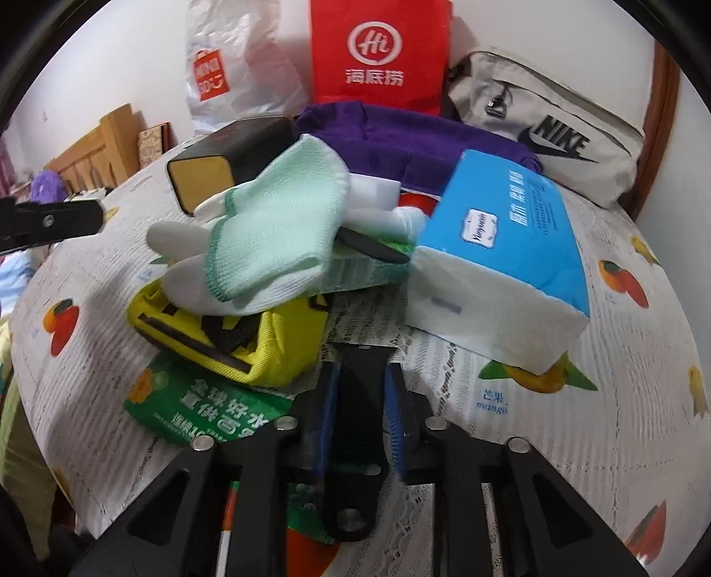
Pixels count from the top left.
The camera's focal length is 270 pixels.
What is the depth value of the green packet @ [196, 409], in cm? 10.7cm
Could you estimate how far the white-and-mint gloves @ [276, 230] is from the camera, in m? 0.100m
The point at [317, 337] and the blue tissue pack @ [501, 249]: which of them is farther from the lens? The point at [317, 337]
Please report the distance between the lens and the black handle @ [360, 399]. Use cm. 11.7cm
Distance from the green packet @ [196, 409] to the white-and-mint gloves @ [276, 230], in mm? 92mm
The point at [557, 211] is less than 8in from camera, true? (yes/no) Yes
